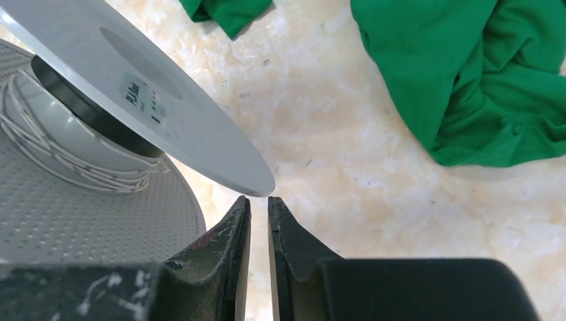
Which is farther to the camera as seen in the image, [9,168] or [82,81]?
[9,168]

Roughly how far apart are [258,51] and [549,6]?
22.9cm

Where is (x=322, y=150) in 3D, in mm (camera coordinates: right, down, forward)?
(36, -9, 304)

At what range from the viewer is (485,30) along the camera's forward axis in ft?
0.83

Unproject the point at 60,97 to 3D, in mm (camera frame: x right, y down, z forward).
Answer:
(-99, -28, 140)

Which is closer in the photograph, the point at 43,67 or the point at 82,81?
the point at 82,81

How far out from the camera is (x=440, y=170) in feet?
0.93

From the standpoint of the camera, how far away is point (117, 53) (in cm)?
13.0

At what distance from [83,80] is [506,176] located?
0.30m

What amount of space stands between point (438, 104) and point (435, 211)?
9.2cm

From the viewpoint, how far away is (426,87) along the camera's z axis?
25.0 centimetres

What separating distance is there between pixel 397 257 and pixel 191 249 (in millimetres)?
242

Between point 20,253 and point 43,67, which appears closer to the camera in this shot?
point 20,253

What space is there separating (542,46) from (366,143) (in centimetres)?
14.4

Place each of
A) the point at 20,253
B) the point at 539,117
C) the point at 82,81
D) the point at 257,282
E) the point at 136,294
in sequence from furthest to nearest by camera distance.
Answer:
1. the point at 257,282
2. the point at 539,117
3. the point at 20,253
4. the point at 82,81
5. the point at 136,294

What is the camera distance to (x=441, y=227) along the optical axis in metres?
0.28

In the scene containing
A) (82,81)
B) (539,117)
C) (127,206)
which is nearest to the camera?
(82,81)

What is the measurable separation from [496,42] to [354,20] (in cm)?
10.9

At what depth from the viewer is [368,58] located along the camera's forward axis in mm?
299

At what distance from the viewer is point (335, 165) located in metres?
0.30

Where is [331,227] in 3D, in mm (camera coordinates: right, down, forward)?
(44, 60, 299)

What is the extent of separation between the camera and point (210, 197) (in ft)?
1.06

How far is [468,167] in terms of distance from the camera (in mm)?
278
